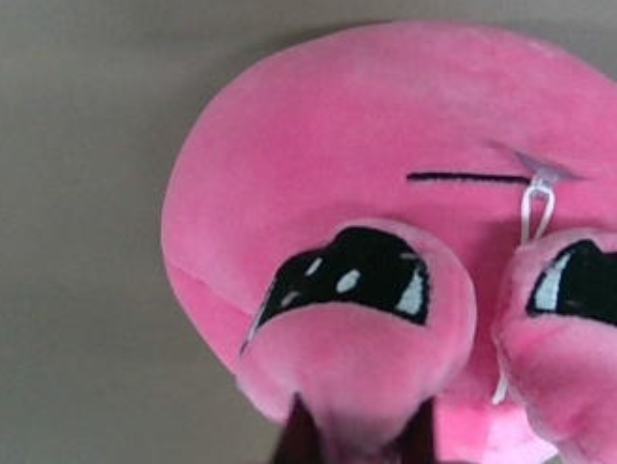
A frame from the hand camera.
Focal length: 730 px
### What is the distance between the camera and pixel 32,190 in cm?
35.4 cm.

### how far apart pixel 496,55 and pixel 409,162
[cm]
4.9 cm.

### hey which is further back, pixel 107,239 or pixel 496,55
Pixel 107,239.

### Tell me which of pixel 454,408 and pixel 593,79 sits nearer to the lens.
Pixel 454,408.

